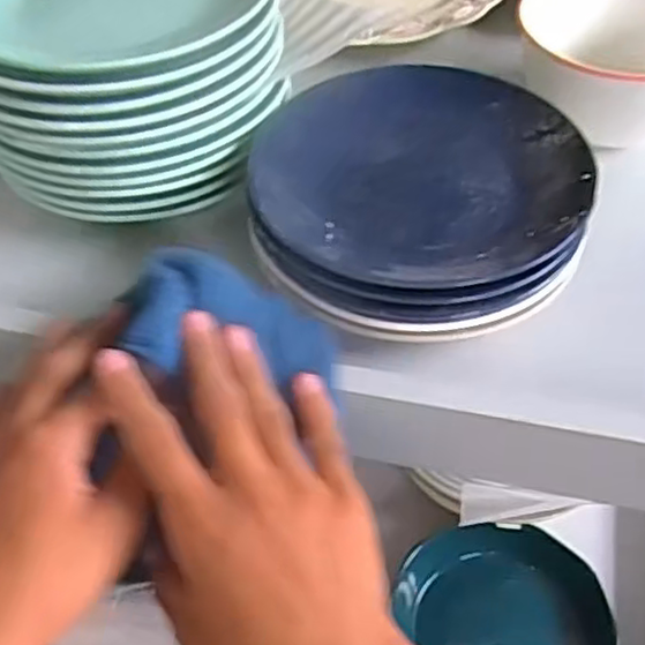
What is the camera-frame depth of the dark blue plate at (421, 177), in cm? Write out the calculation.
Edge pixels: (247, 177), (596, 177)
True size parallel to the image plane ≈ 19.3 cm
Size in the image = 596 - 247 = 349 px
Focal length ≈ 800 px
Distance from the camera = focal length · true size / size in the image = 800 · 19.3 / 349 = 44.2 cm
